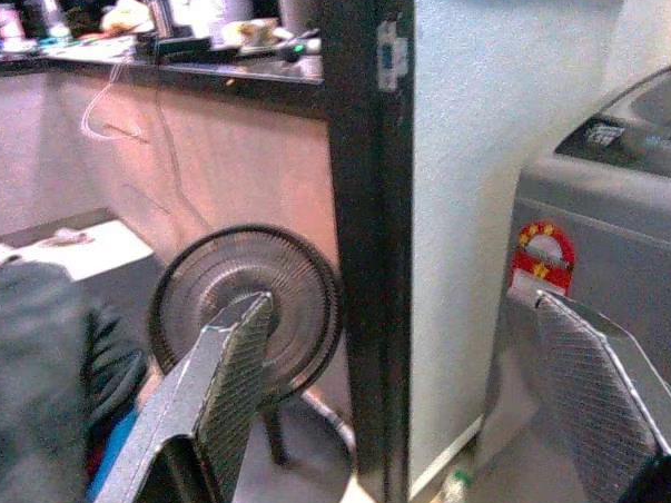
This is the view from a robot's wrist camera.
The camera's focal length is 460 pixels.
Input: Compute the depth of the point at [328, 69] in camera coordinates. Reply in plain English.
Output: The z-distance from the camera to the point at [328, 69] is 21.6 inches.
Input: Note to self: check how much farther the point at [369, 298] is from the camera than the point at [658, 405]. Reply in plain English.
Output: The depth offset of the point at [369, 298] relative to the point at [658, 405] is 23.7 inches.
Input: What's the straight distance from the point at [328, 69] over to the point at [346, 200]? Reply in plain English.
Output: The actual distance between the point at [328, 69] and the point at [346, 200] is close to 6.8 inches.
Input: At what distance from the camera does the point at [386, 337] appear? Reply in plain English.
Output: The camera is separated from the point at [386, 337] by 26.5 inches.
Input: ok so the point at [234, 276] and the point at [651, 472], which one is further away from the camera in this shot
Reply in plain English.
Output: As for the point at [234, 276] and the point at [651, 472], the farther away is the point at [234, 276].
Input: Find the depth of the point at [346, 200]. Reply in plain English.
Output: In camera coordinates, the point at [346, 200] has a depth of 24.9 inches.
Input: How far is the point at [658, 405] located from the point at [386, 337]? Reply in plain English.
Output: The distance of the point at [658, 405] from the point at [386, 337] is about 24.1 inches.
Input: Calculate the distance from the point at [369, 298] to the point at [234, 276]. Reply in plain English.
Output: Measured point to point, the point at [369, 298] and the point at [234, 276] are 8.8 inches apart.
